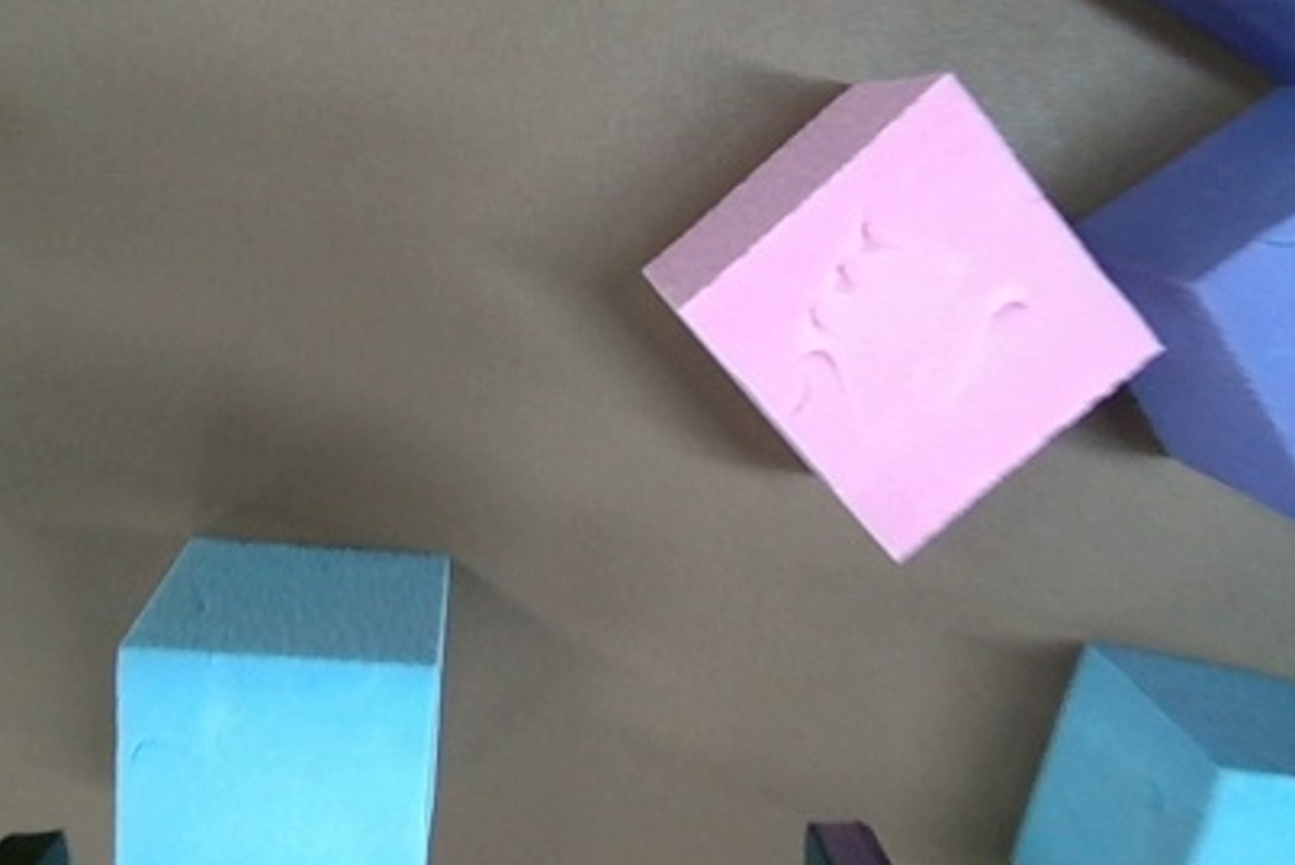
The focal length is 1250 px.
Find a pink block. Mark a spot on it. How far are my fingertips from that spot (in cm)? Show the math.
Where the fingertips would meet: at (440, 850), depth ≈ 16.4 cm
Pink block: at (888, 281), depth ≈ 21.0 cm
Forward = object depth - fingertip depth = 21.0 - 16.4 = 4.6 cm
Right of the fingertips ≈ 7.3 cm
Down from the fingertips ≈ -7.9 cm
Total distance = √(forward² + right² + down²) = √(4.6² + 7.3² + (-7.9)²) = 11.7 cm
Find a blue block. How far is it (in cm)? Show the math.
Location: (281, 667)
Edges: (120, 734), (434, 757)
Apparent span = √((434 - 120)² + (757 - 734)²) = 315 px
Actual span ≈ 5.7 cm
Distance from the camera = focal length × actual span / apparent span = 1250 × 5.7 / 315 = 22.6 cm
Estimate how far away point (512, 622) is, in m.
0.283
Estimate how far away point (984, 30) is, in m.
0.257
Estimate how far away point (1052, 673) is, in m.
0.286
